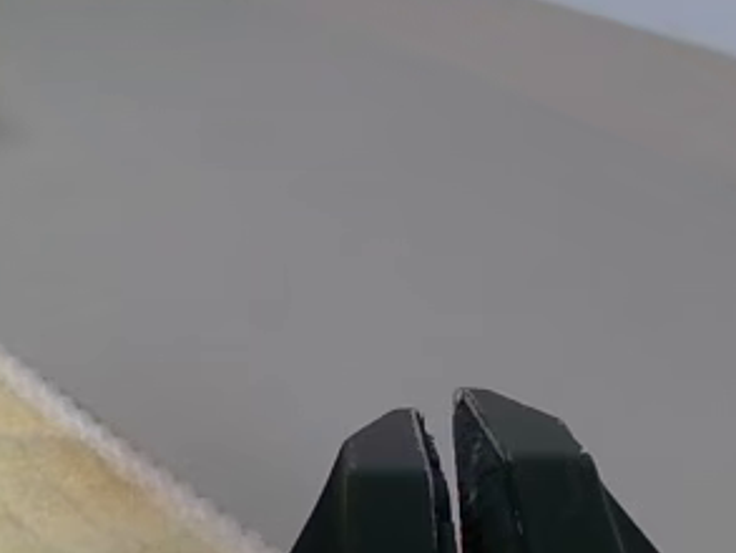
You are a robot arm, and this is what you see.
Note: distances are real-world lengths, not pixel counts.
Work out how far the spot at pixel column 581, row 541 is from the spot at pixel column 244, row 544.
approximately 17.0 cm
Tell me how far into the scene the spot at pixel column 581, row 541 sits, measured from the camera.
approximately 6.9 cm
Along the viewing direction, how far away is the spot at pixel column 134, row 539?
approximately 22.6 cm
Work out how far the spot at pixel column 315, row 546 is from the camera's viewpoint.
approximately 7.3 cm
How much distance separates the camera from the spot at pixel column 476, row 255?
approximately 36.5 cm
